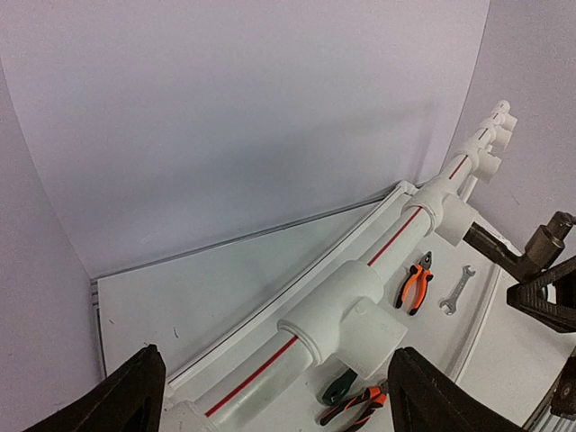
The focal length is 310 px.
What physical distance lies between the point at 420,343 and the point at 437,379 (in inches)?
22.52

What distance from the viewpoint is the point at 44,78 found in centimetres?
35.0

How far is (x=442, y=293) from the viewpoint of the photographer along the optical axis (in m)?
0.631

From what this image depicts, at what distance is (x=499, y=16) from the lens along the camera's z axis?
2.015ft

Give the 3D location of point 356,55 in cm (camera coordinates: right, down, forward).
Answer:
(16.5, -33.3, 58.3)

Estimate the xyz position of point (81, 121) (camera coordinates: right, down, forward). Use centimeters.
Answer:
(-33.3, -15.0, 42.5)

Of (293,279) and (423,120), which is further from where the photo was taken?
(423,120)

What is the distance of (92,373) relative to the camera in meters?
0.418

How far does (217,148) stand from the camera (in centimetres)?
58.5

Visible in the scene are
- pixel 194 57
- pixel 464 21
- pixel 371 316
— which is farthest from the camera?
pixel 464 21

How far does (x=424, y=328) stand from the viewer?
0.564 m

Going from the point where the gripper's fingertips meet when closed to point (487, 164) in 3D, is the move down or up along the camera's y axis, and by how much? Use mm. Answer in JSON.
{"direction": "up", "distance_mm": 110}

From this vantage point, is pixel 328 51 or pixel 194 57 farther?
pixel 328 51

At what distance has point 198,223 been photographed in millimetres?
679

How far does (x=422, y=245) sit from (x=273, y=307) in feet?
1.428

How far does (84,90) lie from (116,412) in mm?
499

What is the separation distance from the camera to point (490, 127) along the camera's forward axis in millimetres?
411

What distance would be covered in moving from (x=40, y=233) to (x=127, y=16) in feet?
1.215

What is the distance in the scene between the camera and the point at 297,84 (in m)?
0.572

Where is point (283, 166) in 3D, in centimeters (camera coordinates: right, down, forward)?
(1.0, -10.0, 69.1)

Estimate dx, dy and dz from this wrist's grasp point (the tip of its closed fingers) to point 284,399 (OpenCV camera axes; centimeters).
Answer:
(0.9, 26.6, 36.1)

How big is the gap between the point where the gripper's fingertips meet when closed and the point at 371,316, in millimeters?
86

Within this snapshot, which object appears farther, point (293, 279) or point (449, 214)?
point (293, 279)

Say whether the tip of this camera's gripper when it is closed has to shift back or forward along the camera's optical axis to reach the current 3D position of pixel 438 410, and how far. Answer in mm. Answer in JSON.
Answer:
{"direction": "back", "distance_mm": 32}

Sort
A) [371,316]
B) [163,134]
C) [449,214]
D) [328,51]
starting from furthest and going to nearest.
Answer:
[328,51]
[163,134]
[449,214]
[371,316]

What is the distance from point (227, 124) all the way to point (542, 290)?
547mm

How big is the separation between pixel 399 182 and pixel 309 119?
0.457 metres
